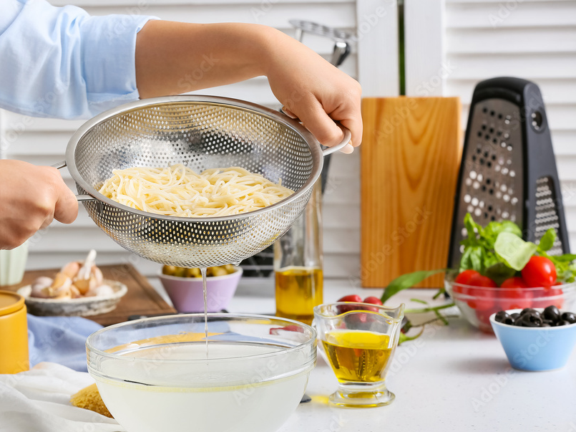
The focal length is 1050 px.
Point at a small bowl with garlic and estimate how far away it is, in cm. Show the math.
Pixel: (73, 291)
Opposite edges: (17, 292), (124, 285)
Size in the image = √((124 − 17)² + (292 − 285)²) = 107 px
Real size ≈ 13.9 cm
Distance from the camera = focal length × real size / size in the image = 1050 × 13.9 / 107 = 136.4 cm
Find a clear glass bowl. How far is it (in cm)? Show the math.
Pixel: (202, 385)
Opposite edges: (97, 380), (308, 374)
Size in the image = √((308 − 97)² + (380 − 374)²) = 211 px
Real size ≈ 17.7 cm
Distance from the camera = focal length × real size / size in the image = 1050 × 17.7 / 211 = 88.1 cm
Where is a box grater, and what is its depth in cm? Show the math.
Pixel: (509, 165)
Opposite edges: (504, 77), (526, 239)
Size in the image = √((526 − 504)² + (239 − 77)²) = 163 px
Real size ≈ 22.1 cm
Distance from the camera = focal length × real size / size in the image = 1050 × 22.1 / 163 = 142.4 cm
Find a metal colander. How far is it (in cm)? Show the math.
Pixel: (197, 151)
Opposite edges: (60, 166), (318, 175)
Size in the image = √((318 − 60)² + (175 − 166)²) = 258 px
Real size ≈ 24.2 cm
Distance from the camera = focal length × real size / size in the image = 1050 × 24.2 / 258 = 98.5 cm
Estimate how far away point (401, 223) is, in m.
1.553
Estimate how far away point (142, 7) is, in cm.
161.4
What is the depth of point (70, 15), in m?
1.100
